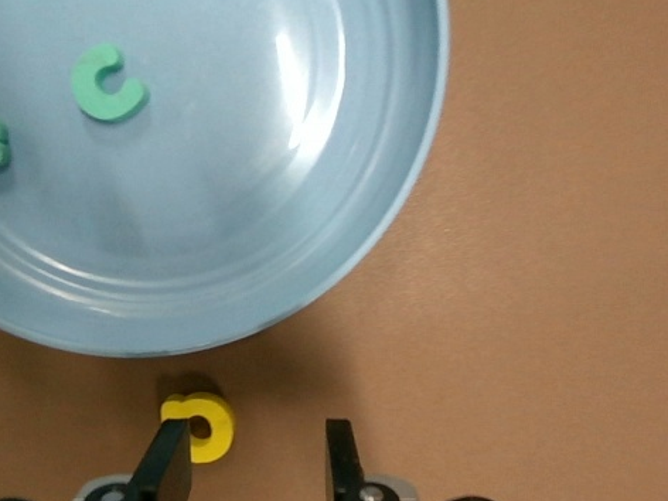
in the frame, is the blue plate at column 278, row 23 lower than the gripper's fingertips no
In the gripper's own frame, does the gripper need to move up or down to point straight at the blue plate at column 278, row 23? up
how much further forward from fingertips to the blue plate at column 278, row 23 3.6 cm
